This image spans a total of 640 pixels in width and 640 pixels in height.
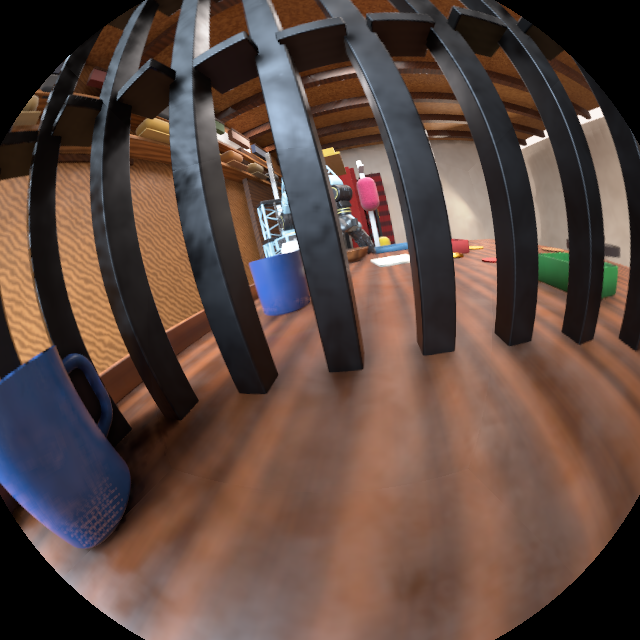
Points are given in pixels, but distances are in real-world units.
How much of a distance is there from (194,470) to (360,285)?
40.7 centimetres

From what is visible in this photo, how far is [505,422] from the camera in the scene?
76mm

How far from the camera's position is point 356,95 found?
5.503ft

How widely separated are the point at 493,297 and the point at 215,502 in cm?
33.7

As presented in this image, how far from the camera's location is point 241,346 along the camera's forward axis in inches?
5.71

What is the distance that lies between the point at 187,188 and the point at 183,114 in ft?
0.22

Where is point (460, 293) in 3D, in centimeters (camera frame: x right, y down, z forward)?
(19.8, -3.7, 26.5)

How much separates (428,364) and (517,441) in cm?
8.8

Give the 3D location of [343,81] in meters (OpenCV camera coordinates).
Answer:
(0.260, -2.640, 1.381)

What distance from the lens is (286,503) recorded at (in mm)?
72

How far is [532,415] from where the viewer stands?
0.07 meters

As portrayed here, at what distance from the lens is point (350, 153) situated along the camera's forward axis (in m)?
3.52

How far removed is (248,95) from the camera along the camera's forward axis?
53.83 inches

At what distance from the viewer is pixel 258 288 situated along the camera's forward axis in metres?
0.35

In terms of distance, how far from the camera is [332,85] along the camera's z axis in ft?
4.75

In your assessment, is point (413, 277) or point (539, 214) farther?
point (539, 214)

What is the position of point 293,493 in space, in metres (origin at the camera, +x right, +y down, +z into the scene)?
(-0.012, 0.078, 0.077)

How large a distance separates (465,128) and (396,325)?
4852 mm

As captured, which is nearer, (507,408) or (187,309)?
(507,408)

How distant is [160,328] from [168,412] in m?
0.07

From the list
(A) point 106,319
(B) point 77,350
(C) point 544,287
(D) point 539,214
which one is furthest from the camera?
(D) point 539,214

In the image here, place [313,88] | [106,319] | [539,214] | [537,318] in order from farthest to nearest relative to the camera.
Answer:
1. [539,214]
2. [313,88]
3. [106,319]
4. [537,318]
